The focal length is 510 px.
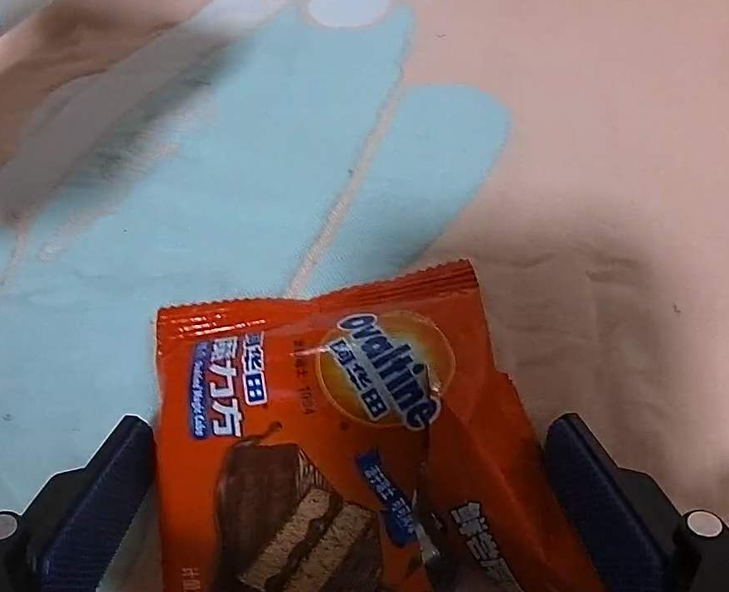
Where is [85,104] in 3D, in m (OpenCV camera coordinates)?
(-0.122, -0.084, 0.189)

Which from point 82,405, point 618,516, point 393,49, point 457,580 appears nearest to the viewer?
point 618,516

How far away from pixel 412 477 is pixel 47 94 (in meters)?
0.230

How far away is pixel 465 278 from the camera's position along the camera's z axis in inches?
5.10

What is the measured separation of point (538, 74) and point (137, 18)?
19.9 cm

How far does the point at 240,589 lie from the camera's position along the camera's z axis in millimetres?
89

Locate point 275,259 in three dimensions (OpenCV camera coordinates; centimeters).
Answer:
(-2.5, -1.0, 14.3)

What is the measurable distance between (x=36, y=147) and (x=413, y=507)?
19.8cm

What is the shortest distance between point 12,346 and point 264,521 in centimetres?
9.8

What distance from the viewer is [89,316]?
13.4 cm

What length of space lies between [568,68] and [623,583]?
183mm

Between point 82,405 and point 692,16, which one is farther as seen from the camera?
point 692,16

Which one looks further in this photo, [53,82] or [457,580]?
[53,82]

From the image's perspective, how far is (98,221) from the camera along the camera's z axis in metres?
0.153

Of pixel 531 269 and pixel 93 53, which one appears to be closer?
pixel 531 269

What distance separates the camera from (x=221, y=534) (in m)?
0.095

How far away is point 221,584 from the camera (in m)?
0.089

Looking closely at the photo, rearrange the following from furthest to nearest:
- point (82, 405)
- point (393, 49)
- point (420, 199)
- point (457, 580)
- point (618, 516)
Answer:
1. point (393, 49)
2. point (420, 199)
3. point (82, 405)
4. point (457, 580)
5. point (618, 516)

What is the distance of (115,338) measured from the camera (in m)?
0.130

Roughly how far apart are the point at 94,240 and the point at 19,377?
0.167ft

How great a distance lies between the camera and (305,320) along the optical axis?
0.408 feet

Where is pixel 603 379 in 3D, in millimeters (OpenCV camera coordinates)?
(61, 21, 119)

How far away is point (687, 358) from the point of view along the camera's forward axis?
0.120 m
